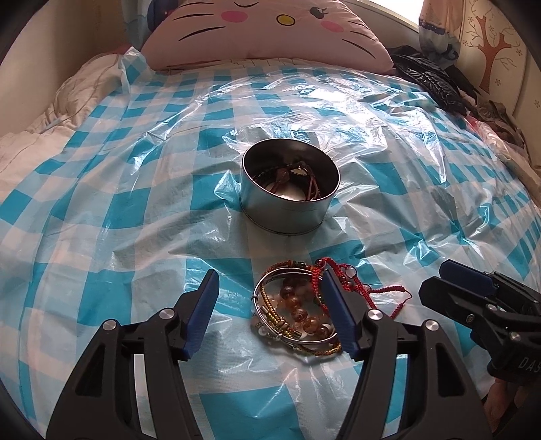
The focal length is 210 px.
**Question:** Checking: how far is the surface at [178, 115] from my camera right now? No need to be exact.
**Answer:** 35 centimetres.

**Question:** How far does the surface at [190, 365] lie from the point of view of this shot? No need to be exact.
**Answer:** 10 centimetres.

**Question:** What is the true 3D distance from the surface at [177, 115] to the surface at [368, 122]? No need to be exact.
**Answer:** 37 centimetres.

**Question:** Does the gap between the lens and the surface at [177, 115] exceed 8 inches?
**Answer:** Yes.

